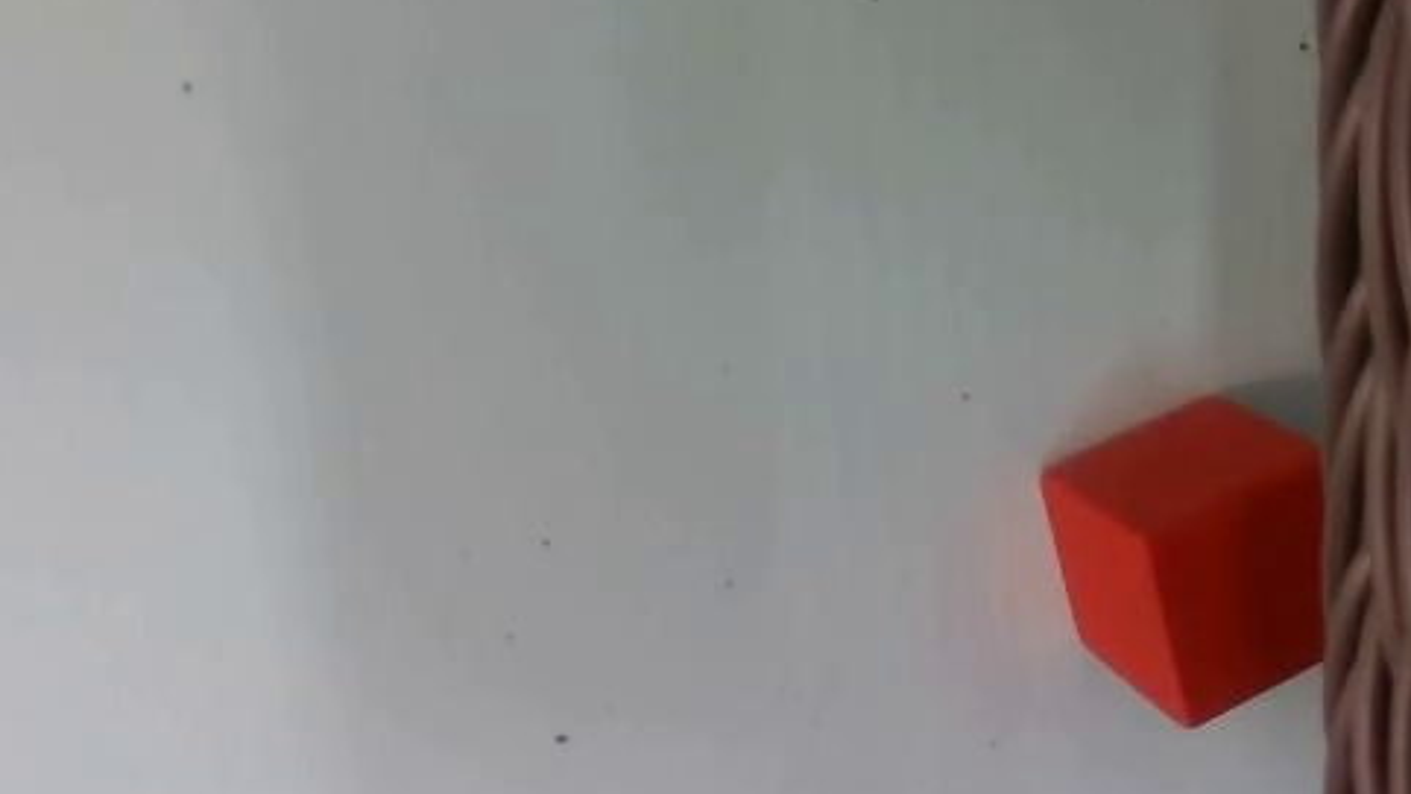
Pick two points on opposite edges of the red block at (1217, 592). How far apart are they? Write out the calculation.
Actual size ≈ 4.1 cm
Opposite edges: (1172, 409), (1245, 702)
Size in pixels = sqrt((1245 - 1172)^2 + (702 - 409)^2) = 302 px
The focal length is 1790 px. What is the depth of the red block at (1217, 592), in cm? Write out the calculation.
Depth = focal length * actual size / size in pixels = 1790 * 4.1 / 302 = 24.3 cm
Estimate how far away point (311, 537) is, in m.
0.21
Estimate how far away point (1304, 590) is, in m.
0.24
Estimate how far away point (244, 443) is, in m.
0.21
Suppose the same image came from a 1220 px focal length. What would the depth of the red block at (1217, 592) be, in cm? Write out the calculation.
Depth = focal length * actual size / size in pixels = 1220 * 4.1 / 302 = 16.6 cm
